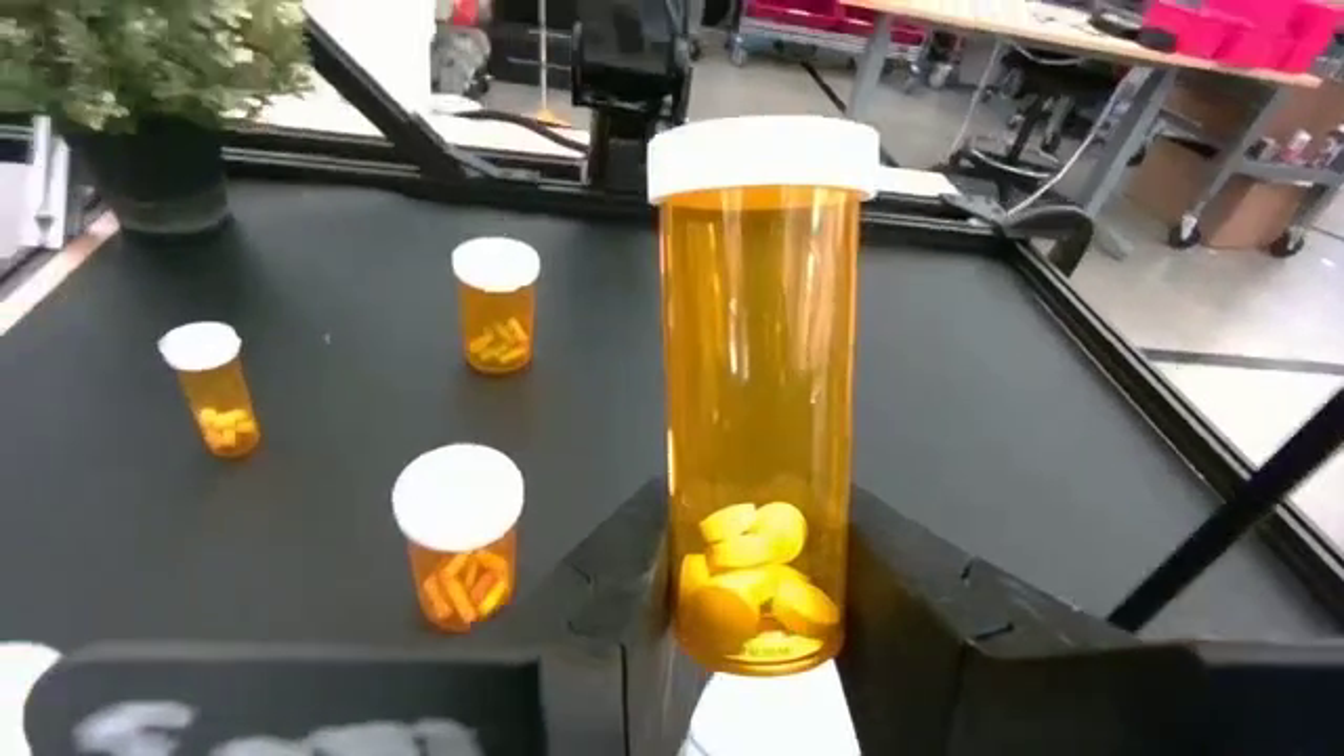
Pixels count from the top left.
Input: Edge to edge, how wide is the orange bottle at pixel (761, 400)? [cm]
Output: About 2.3 cm
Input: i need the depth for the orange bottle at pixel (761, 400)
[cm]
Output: About 7.9 cm
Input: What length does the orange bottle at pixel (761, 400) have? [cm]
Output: About 6.3 cm
